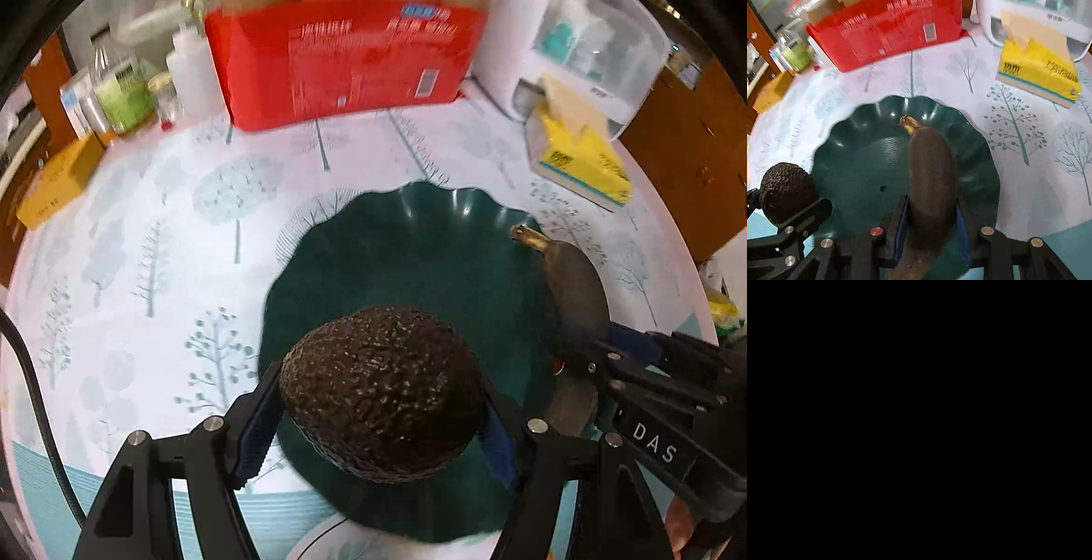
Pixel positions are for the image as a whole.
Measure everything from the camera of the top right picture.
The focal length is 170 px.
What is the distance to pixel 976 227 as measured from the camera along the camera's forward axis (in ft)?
0.25

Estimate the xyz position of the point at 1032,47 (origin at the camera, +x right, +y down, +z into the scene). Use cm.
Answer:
(15.3, -13.6, 16.9)

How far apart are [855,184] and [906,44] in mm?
271

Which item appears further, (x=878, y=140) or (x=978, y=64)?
(x=978, y=64)

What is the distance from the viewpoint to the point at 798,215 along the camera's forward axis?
8.8 cm

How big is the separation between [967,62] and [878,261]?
30.2 cm

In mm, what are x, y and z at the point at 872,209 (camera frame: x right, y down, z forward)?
(-56, 79, 179)

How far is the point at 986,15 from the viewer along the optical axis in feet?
0.75

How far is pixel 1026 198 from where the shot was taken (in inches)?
6.01

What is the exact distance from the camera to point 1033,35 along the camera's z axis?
169 millimetres

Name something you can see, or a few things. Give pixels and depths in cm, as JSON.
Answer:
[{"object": "blackened banana", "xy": [930, 186], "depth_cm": 10.3}, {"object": "green dish", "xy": [864, 164], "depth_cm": 20.8}]

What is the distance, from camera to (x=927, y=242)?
9.6 cm

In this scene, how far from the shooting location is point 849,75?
1.065 feet

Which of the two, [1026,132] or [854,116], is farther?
[854,116]

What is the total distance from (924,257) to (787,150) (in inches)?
13.35

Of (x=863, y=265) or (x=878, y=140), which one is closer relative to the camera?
(x=863, y=265)

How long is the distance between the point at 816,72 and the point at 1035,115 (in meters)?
0.52

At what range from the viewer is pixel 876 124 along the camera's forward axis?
0.23 meters
